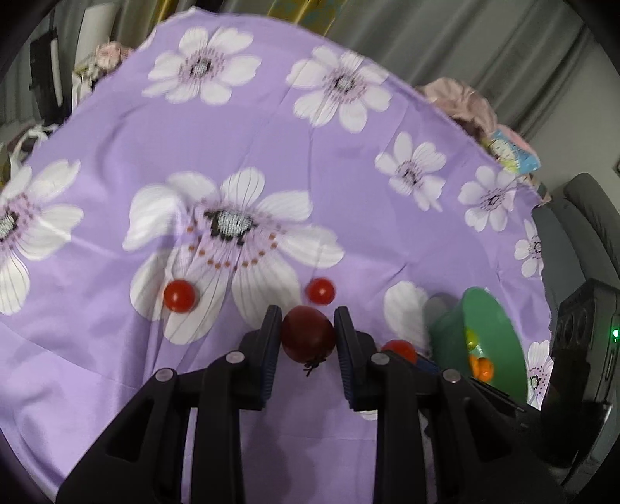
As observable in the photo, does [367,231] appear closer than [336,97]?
Yes

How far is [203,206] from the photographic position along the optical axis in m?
0.205

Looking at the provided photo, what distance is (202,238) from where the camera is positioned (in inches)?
8.01

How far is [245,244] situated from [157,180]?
5.53 inches

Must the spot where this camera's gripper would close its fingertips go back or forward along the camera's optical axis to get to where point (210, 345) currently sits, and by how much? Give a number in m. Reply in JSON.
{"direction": "forward", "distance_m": 0.037}

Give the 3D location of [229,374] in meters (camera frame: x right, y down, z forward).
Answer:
(-0.027, 0.040, 0.069)

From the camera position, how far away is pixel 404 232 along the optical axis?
1.253 feet

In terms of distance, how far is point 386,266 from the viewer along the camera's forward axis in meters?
0.274

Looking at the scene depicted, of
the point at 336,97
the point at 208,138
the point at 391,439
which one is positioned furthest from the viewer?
the point at 336,97

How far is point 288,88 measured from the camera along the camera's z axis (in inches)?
16.58

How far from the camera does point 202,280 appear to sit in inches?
7.70

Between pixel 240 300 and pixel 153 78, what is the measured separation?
530 millimetres

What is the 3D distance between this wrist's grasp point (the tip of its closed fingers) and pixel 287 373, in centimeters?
8.5

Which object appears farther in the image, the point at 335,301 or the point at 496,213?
the point at 496,213

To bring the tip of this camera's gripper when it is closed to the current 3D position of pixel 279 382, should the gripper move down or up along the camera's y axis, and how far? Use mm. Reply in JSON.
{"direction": "down", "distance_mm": 70}

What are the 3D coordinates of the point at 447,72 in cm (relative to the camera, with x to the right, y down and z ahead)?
(62.1, -82.6, 70.7)

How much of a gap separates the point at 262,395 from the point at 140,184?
26.1cm

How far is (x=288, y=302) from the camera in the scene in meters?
0.225

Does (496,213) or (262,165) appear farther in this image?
(496,213)

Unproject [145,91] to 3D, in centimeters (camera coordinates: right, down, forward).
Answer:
(-34.5, -33.7, 31.4)

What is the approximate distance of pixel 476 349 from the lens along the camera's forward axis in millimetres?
288

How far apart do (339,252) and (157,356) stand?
19.8 centimetres

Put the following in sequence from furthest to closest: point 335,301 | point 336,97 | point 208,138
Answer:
point 336,97 → point 208,138 → point 335,301

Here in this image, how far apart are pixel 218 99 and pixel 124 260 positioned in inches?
15.43

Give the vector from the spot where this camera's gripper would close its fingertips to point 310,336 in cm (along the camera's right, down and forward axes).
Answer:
(0.0, 0.4, -2.3)

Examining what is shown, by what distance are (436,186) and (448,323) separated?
0.511 meters

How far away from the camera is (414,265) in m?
0.341
